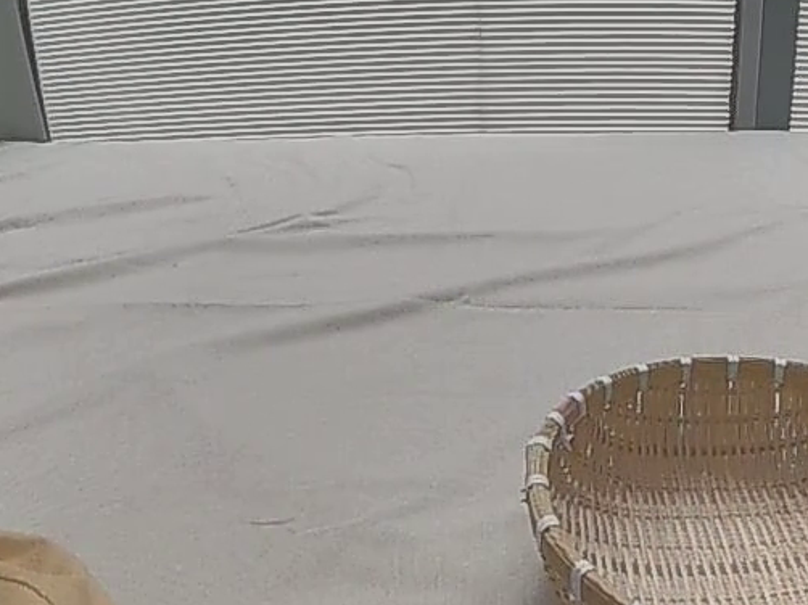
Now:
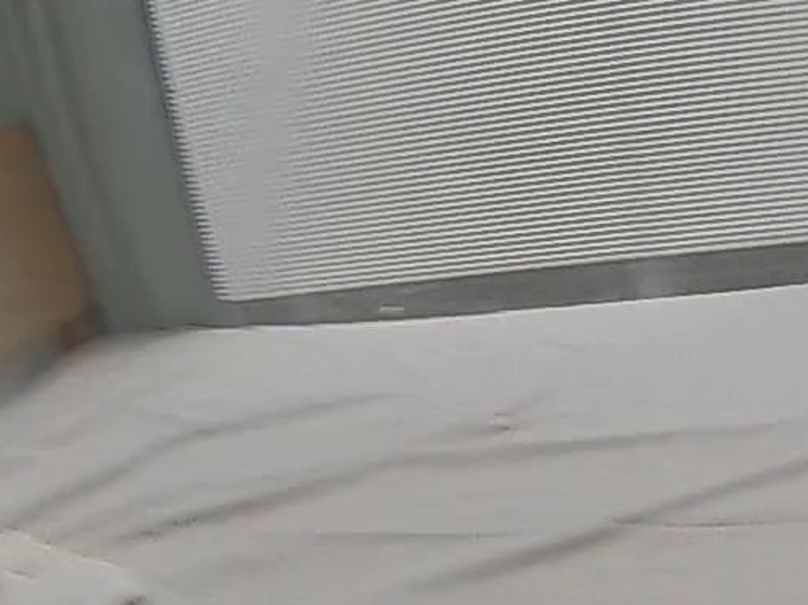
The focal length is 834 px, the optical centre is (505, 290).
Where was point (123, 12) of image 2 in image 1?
out of view
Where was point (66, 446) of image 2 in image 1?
out of view
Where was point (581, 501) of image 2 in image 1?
[386, 286]
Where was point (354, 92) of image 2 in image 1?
out of view
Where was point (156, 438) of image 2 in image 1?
out of view
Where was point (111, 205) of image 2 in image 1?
out of view
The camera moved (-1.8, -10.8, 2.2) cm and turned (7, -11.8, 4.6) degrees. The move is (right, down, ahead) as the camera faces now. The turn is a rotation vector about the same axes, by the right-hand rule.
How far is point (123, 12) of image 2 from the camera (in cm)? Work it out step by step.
In image 1: out of view, so can't triangulate
Depth by eye ≈ 142.8 cm
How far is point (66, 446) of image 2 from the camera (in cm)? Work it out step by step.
In image 1: out of view, so can't triangulate
Depth by eye ≈ 113.0 cm
